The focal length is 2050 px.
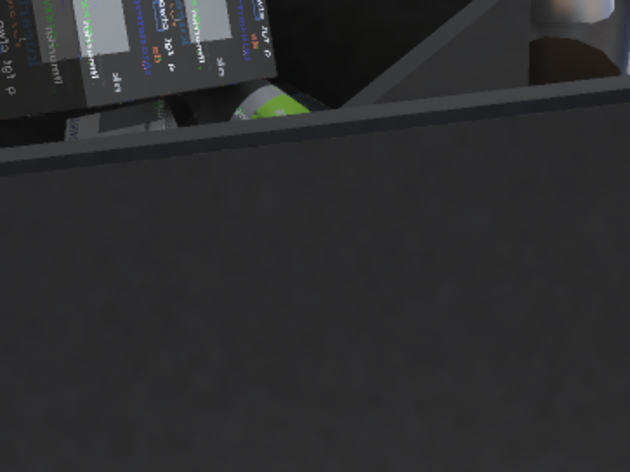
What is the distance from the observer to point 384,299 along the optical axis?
922mm

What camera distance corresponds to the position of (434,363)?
3.147 ft

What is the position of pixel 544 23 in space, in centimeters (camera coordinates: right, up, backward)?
(14.9, 13.9, -133.2)

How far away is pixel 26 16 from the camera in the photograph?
3.727 ft

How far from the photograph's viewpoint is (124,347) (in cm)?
92.5

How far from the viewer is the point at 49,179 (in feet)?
2.766

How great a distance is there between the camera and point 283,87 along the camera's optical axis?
141.7 cm

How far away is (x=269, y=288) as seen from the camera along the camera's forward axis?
908mm

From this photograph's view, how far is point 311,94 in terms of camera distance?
1.465m

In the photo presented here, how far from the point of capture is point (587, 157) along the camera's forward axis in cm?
86.9

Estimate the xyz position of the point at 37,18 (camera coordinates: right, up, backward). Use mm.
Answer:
(-152, 119, -1133)
